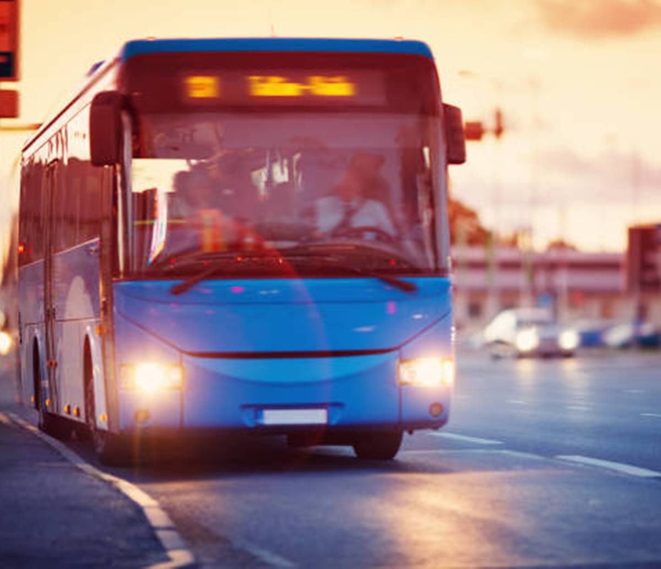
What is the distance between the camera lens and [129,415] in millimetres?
14352

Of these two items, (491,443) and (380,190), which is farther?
(491,443)

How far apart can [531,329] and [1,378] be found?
19726 mm

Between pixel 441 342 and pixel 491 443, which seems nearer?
pixel 441 342

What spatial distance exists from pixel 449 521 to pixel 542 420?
11696 mm

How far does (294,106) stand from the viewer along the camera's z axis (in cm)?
1459

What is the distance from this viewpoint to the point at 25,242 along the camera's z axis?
21703 millimetres

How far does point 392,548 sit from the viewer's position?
1010cm

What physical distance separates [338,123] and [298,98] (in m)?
0.36

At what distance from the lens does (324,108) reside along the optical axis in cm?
1460

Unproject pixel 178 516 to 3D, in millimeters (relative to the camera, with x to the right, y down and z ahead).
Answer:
(-915, 1402, 11758)

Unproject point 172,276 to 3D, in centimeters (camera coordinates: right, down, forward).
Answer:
(-115, -6, 1426)

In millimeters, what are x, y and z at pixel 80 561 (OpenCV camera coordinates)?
(-1260, 1395, 9812)

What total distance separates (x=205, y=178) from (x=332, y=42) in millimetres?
1529

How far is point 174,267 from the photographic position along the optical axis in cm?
1428

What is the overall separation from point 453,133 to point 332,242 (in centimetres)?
131

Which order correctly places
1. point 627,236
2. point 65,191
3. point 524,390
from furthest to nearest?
point 627,236, point 524,390, point 65,191

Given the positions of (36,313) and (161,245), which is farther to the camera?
(36,313)

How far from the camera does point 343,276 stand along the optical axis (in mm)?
14375

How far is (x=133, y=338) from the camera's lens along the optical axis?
47.1 feet

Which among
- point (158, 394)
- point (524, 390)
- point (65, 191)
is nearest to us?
point (158, 394)

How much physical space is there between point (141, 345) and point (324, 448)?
432 cm

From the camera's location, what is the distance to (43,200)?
19.5 m
